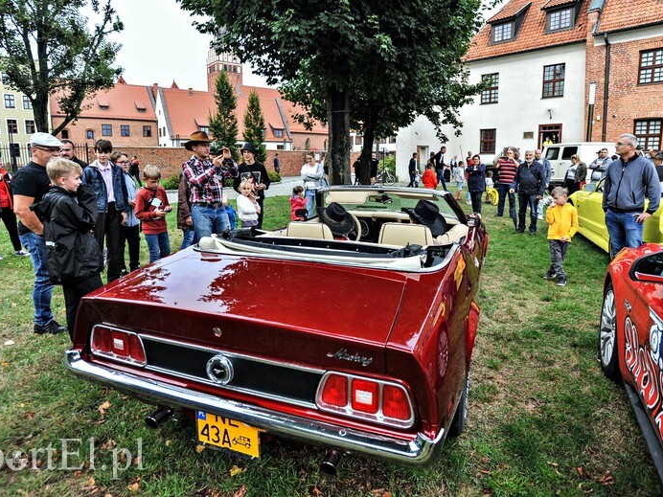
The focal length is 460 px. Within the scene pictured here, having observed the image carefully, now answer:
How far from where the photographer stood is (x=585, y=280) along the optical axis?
624cm

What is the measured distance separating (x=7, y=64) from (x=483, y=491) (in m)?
24.3

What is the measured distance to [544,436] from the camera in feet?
9.15

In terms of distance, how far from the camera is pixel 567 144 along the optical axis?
62.2 ft

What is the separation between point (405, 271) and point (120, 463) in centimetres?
193

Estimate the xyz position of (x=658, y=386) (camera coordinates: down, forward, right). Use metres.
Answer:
(0.68, 2.21, 1.60)

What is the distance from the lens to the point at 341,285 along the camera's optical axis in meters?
2.29

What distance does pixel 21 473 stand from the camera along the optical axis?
2519mm

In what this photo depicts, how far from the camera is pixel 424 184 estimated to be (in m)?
13.2

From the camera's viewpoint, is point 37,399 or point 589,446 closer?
point 589,446

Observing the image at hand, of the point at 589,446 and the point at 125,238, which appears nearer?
the point at 589,446

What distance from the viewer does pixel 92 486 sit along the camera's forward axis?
242 centimetres

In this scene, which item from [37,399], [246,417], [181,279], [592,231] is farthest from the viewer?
[592,231]

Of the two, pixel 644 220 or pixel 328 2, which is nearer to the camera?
pixel 644 220

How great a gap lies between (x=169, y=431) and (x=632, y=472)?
2.67 metres

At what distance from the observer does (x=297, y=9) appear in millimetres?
8184

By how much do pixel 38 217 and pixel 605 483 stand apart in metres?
4.21

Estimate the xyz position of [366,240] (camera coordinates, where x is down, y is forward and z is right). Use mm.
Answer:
(-78, 4619, 355)

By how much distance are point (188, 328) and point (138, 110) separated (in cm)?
7185

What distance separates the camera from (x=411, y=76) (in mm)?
9874

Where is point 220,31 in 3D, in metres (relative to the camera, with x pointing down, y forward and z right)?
(-5.16, 10.91, -2.62)

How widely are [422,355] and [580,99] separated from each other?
26.8 m

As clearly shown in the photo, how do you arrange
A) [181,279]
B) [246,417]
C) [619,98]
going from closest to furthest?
[246,417] → [181,279] → [619,98]
